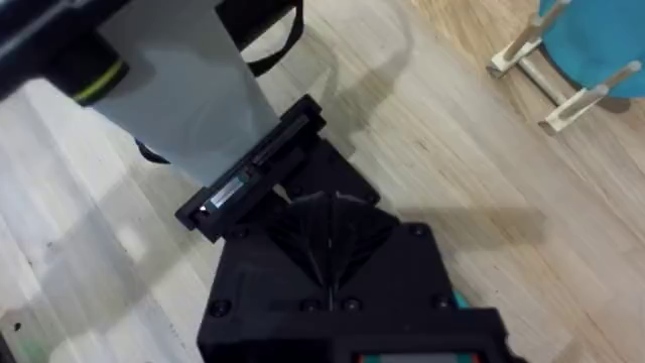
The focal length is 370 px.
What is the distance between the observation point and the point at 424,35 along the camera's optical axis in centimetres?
34.8

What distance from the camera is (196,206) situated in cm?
19.9

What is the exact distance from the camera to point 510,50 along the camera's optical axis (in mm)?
305

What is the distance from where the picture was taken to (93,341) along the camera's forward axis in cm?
34.9

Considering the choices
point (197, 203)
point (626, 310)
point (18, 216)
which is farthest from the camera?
point (18, 216)

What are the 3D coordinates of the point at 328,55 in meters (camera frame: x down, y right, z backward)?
(-0.117, 0.001, -0.359)

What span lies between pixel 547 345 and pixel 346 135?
242 millimetres

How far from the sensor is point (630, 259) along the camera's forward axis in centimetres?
29.8

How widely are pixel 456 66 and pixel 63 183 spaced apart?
405 mm

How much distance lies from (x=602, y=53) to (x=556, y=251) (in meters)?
0.159

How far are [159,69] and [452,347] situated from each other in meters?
0.122

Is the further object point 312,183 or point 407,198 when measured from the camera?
point 407,198

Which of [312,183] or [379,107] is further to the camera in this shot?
[379,107]

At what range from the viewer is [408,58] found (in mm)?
347

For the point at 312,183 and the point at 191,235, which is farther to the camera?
the point at 191,235

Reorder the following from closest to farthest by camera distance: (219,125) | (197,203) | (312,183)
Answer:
1. (219,125)
2. (197,203)
3. (312,183)

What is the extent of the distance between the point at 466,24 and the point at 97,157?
0.386 m

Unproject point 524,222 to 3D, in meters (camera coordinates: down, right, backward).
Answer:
(0.040, 0.168, -0.313)

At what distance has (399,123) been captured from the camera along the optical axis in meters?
0.340

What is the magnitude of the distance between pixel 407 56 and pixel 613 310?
0.273m

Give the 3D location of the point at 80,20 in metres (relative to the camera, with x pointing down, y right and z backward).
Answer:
(-0.037, -0.059, -0.088)

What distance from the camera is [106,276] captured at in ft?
1.172

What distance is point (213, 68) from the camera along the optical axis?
0.459 ft
